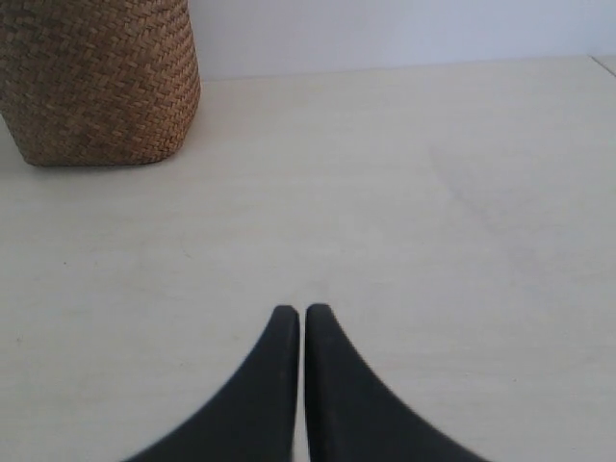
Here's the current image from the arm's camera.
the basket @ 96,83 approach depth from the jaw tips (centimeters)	33.0
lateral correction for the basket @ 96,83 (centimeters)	left 17.8
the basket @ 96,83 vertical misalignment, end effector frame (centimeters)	up 3.1
